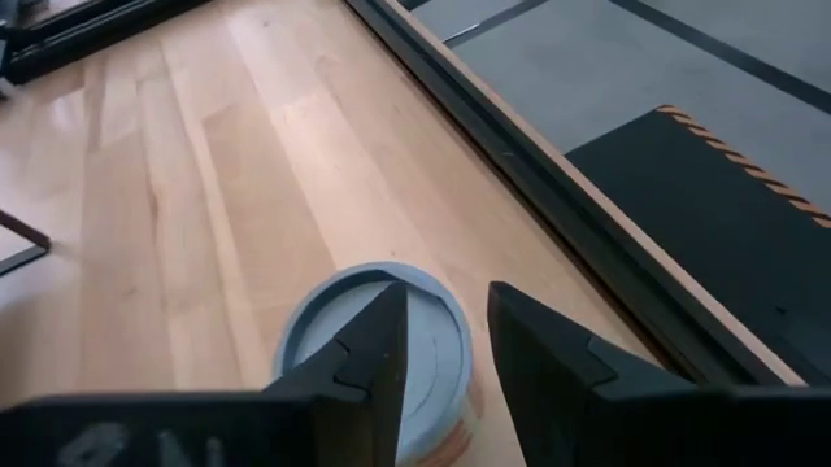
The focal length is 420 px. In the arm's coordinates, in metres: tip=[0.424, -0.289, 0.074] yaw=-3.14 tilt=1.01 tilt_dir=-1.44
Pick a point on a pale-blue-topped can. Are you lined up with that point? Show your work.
Pale-blue-topped can: at (435, 353)
Where the gripper would land if lowered vertically: (464, 343)
Error right in the image ~ -0.010 m
Error up in the image ~ -0.002 m
Image right, in the arm's axes = (cos(yaw), sin(yaw)) = (cos(-3.14), sin(-3.14)) = (-1.000, -0.002)
Image up, in the arm's axes = (-sin(yaw), cos(yaw)) = (0.002, -1.000)
Move = error right * image right + error up * image up = -0.010 * (-1.000, -0.002) + (-0.002) * (0.002, -1.000) = (0.010, 0.002) m
New position = tip + move = (0.424, -0.289) + (0.010, 0.002) = (0.434, -0.287) m
Distance to move = sqrt(0.010**2 + 0.002**2) = 0.010 m
Lined up (within 0.02 m)? 0.010 < 0.02, so yes
